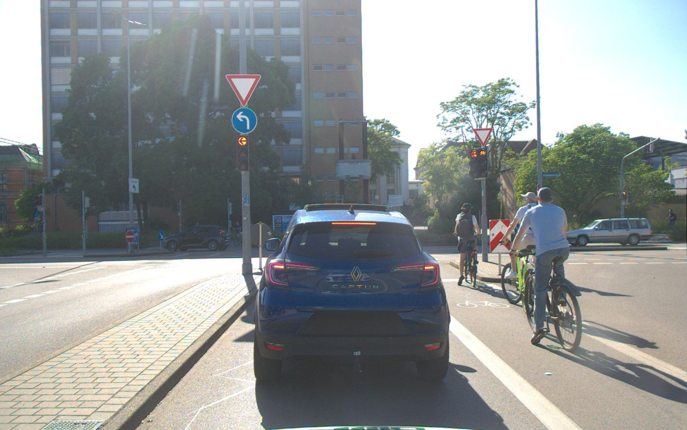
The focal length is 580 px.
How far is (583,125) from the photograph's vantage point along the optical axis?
153 ft

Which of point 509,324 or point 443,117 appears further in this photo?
point 443,117

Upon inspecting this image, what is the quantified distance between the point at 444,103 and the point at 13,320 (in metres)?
63.0

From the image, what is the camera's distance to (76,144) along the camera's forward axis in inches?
1976

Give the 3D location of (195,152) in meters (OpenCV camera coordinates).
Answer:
(-13.40, -4.87, 50.38)

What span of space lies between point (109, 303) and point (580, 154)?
128 ft

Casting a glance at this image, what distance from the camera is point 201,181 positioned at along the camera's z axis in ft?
167

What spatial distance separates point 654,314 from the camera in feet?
29.7

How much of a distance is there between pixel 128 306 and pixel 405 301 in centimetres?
650

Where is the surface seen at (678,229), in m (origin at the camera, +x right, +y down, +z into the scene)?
(21.50, 1.12, 37.67)

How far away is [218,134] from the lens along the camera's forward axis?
50.4 metres

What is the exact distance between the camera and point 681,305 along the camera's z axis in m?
9.85

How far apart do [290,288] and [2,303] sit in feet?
28.1

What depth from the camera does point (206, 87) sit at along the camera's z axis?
63648 millimetres

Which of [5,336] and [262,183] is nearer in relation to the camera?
[5,336]

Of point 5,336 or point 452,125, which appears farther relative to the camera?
point 452,125

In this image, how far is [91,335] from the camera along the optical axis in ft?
24.1

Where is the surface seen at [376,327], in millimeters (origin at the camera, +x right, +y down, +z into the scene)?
(241, 970, 5064)

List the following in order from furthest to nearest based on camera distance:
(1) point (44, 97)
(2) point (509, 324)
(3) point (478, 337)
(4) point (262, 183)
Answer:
(1) point (44, 97)
(4) point (262, 183)
(2) point (509, 324)
(3) point (478, 337)

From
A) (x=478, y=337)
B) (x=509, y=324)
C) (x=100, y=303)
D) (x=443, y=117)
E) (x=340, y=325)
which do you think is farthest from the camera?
(x=443, y=117)

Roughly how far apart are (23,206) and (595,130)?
66945 millimetres

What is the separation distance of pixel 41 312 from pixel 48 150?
77121 mm

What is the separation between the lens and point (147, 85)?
52268 millimetres
